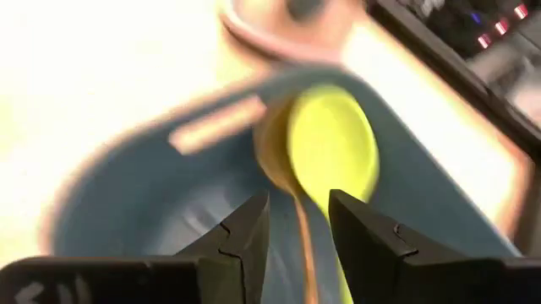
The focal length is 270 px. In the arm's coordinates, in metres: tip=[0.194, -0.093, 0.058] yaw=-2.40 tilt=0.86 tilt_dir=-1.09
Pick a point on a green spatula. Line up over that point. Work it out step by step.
Green spatula: at (331, 152)
Going straight down, the gripper lands at: (254, 233)
Offset right in the picture ~ 0.028 m
Offset up in the picture ~ 0.033 m
Picture right, in the arm's axes = (cos(yaw), sin(yaw)) = (cos(-2.40), sin(-2.40)) = (-0.737, -0.675)
Picture up, in the arm's axes = (-sin(yaw), cos(yaw)) = (0.675, -0.737)
Move = offset right * picture right + offset up * picture up = 0.028 * (-0.737, -0.675) + 0.033 * (0.675, -0.737) = (0.002, -0.043) m
Goal = tip + move = (0.194, -0.093) + (0.002, -0.043) = (0.196, -0.136) m
Length of the move = sqrt(0.002**2 + (-0.043)**2) = 0.043 m
Lined up before the move (within 0.02 m)? 0.043 >= 0.02, so no
